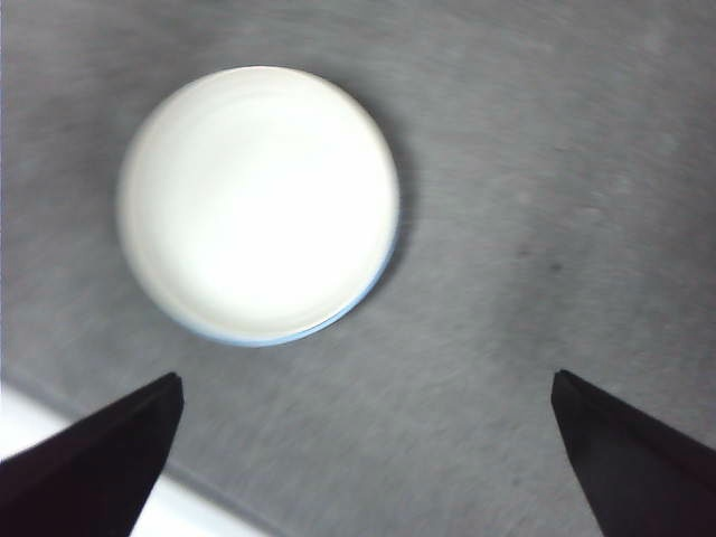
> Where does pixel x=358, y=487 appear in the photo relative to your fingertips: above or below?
Below.
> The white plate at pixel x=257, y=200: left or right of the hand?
Left.
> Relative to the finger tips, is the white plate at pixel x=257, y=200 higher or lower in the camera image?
Higher.
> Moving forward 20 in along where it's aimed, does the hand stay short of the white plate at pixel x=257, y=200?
No.
